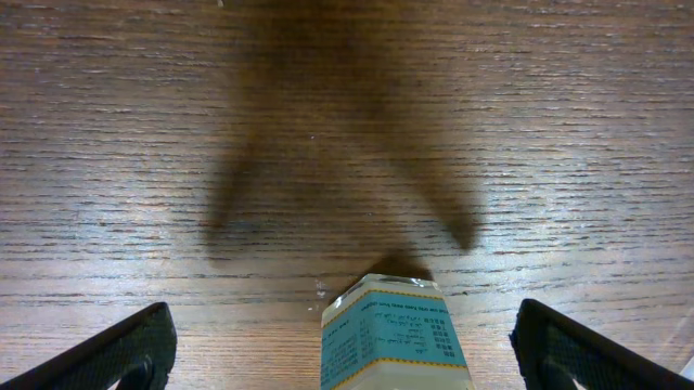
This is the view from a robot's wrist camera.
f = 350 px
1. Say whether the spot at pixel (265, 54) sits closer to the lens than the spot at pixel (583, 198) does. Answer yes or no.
Yes
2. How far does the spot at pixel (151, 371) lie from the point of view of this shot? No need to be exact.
8 cm
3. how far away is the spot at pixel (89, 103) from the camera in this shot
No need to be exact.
8 cm
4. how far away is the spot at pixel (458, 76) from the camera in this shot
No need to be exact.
8 cm
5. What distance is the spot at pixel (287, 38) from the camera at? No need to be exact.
7 cm
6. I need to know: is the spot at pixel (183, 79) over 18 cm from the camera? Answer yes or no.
No
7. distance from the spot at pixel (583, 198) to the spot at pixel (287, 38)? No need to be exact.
9 cm
